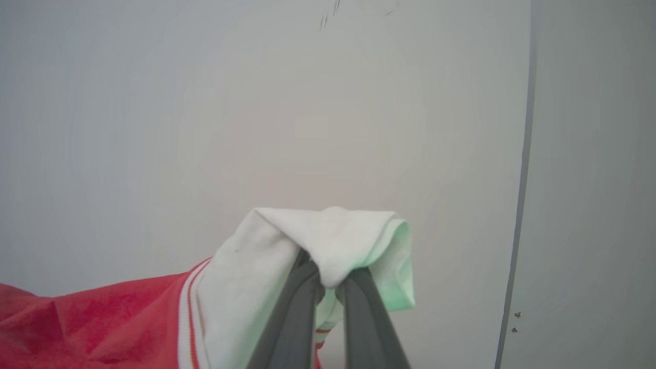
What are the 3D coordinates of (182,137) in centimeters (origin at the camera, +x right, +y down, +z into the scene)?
(-23.5, -7.7, 41.2)

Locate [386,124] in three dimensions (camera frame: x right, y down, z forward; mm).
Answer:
(90, -89, 380)

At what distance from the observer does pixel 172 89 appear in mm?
399

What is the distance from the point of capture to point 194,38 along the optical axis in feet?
1.259

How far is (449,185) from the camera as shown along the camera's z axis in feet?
1.269

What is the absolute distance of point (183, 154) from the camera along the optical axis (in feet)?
1.366

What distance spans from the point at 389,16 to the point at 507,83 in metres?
0.195

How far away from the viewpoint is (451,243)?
404 mm

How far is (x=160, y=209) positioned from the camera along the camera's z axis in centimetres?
43.6

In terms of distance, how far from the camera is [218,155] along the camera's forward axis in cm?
41.2

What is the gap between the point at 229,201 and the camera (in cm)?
42.3

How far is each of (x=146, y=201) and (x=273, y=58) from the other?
1.066ft

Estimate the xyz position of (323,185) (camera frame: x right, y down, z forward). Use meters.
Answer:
(-0.006, 0.002, 0.405)

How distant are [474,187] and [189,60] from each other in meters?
0.483

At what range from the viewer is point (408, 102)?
374 mm

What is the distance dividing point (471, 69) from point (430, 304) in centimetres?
37.9

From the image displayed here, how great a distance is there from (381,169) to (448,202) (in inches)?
4.55

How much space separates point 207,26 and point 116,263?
1.461 feet
